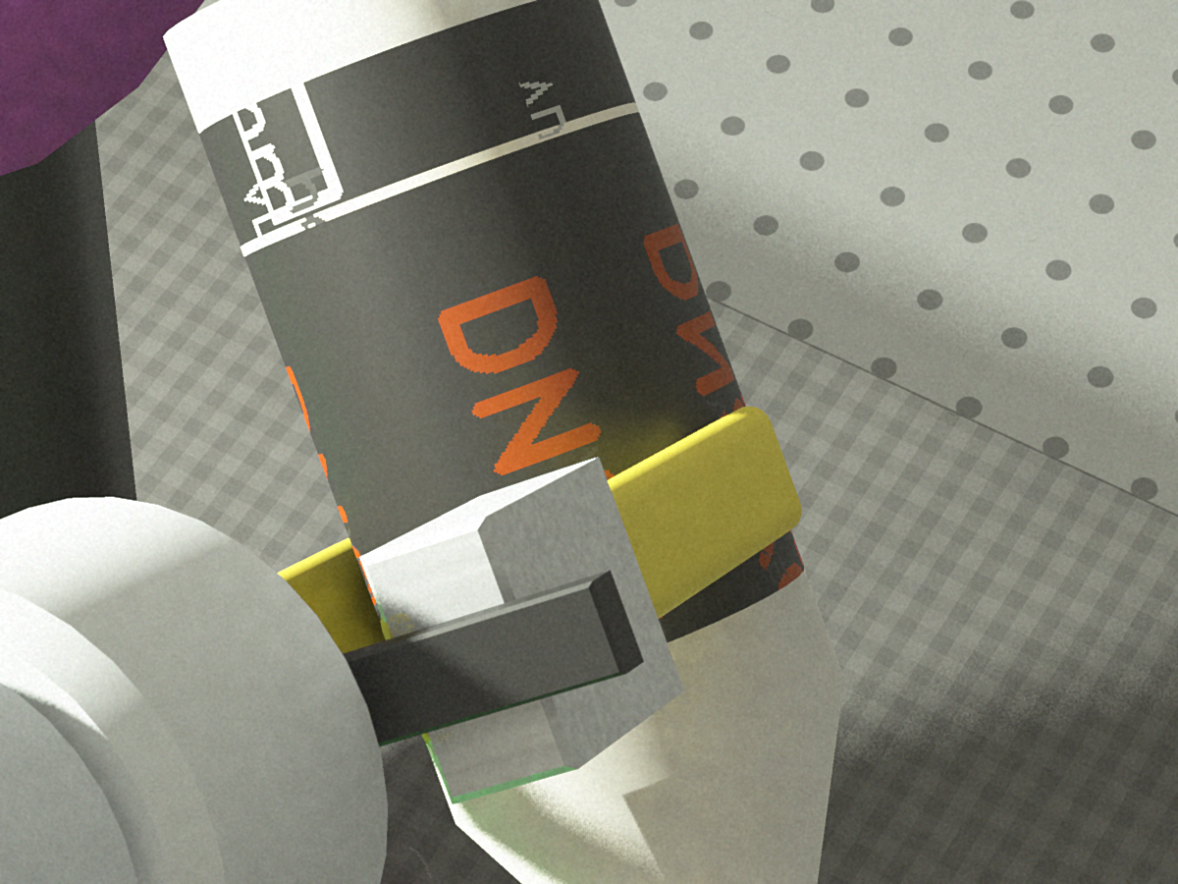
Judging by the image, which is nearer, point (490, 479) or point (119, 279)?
point (490, 479)

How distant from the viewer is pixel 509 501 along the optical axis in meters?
0.361

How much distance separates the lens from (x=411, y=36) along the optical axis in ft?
1.450

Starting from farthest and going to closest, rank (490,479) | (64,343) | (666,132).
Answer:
(666,132) > (64,343) > (490,479)

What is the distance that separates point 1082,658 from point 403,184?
0.485m

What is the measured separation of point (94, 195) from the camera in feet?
1.910

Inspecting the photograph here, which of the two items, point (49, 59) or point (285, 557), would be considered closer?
point (49, 59)

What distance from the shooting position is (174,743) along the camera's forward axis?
31.8 cm

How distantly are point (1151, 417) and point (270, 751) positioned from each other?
1.423m

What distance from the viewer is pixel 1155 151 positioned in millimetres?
1810

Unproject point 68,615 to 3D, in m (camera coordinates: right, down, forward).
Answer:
(-0.053, 0.018, 0.322)

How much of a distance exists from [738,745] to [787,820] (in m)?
0.018

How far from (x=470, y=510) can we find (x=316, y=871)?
2.05 inches

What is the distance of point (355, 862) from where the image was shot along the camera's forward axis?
13.61 inches

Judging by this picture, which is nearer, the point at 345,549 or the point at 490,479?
the point at 490,479

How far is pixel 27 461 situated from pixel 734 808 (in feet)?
0.661

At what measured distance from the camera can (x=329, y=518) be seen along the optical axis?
93.0 cm

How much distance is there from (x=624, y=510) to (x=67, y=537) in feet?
0.297

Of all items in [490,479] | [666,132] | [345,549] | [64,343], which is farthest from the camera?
[666,132]

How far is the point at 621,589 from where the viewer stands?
0.376 metres

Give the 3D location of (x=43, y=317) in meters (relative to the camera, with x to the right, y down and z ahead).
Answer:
(-0.099, -0.023, 0.580)

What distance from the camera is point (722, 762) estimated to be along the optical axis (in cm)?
45.0

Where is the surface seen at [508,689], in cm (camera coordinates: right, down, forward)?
(-0.9, 2.7, 34.7)
